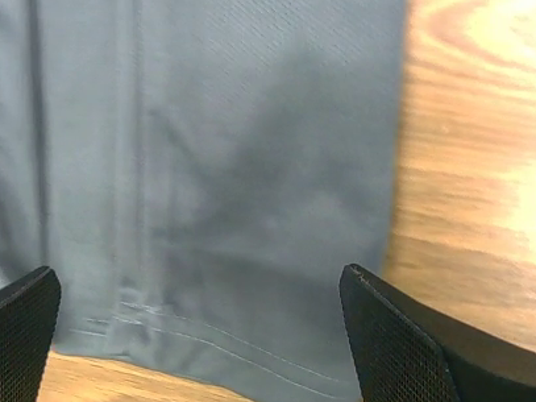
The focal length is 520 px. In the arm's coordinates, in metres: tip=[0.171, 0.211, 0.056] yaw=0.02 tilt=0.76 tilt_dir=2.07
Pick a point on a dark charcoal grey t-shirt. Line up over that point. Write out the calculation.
Dark charcoal grey t-shirt: pixel (129, 90)
Spot straight below the gripper: (246, 243)
Error right in the picture ≈ -0.046 m
Error up in the picture ≈ 0.055 m
Picture right, in the arm's axes = (cos(yaw), sin(yaw)) = (cos(0.02), sin(0.02)) = (1.000, 0.020)
Picture up, in the arm's axes = (-sin(yaw), cos(yaw)) = (-0.020, 1.000)
Move = error right × picture right + error up × picture up = -0.046 × (1.000, 0.020) + 0.055 × (-0.020, 1.000) = (-0.047, 0.054) m
Goal = tip + move = (0.171, 0.211) + (-0.047, 0.054) = (0.124, 0.265) m
Distance to move = √((-0.047)² + 0.054²) = 0.072 m
Lined up already (within 0.02 m)? 0.072 ≥ 0.02, so no
